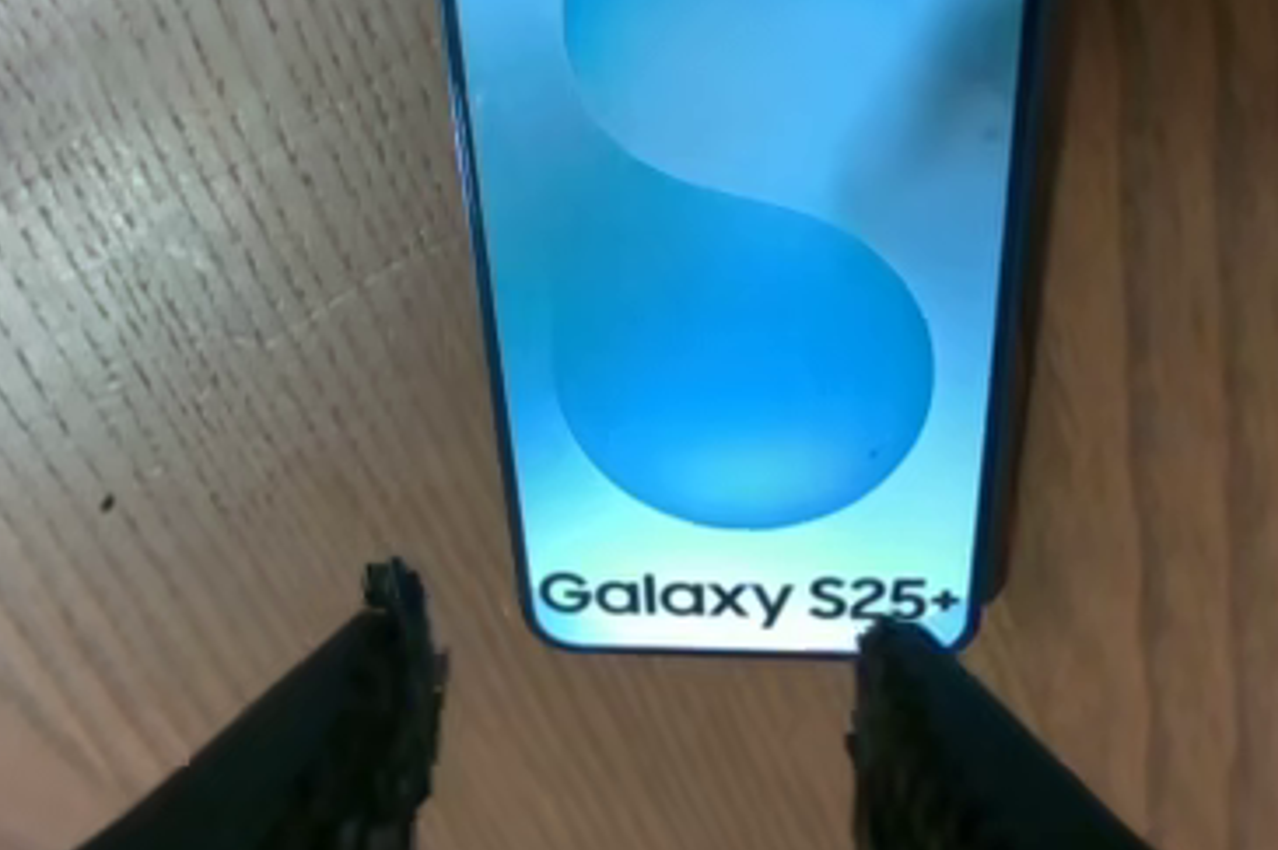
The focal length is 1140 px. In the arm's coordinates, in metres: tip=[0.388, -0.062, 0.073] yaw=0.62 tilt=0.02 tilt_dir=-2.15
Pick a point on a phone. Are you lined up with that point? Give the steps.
Phone: pixel (740, 173)
Going straight down, the gripper lands at: (650, 281)
Gap right in the image ≈ 0.012 m
Gap up in the image ≈ 0.016 m
Image right, in the arm's axes = (cos(yaw), sin(yaw)) = (cos(0.62), sin(0.62)) = (0.814, 0.581)
Image up, in the arm's axes = (-sin(yaw), cos(yaw)) = (-0.581, 0.814)
Move = gap right × image right + gap up × image up = 0.012 × (0.814, 0.581) + 0.016 × (-0.581, 0.814) = (0.000, 0.020) m
New position = tip + move = (0.388, -0.062) + (0.000, 0.020) = (0.388, -0.042) m
Length of the move = √(0.000² + 0.020²) = 0.02000 m
Lined up (within 0.02 m)? 0.02000 ≥ 0.02, so no
